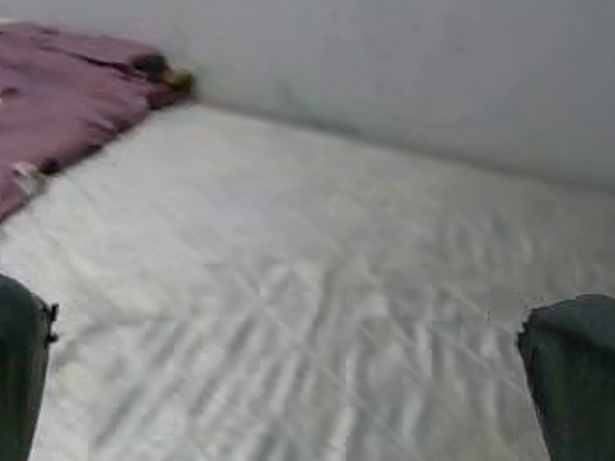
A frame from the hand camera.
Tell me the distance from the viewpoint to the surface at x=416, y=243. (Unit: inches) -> 43.3 in
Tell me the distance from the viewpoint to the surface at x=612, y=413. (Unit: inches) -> 3.3 in
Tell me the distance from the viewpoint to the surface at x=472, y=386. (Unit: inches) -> 31.5 in
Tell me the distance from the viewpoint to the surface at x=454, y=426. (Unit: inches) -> 28.9 in
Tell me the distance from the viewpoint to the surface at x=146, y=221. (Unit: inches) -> 39.7 in
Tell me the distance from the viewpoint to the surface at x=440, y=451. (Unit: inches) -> 27.3 in
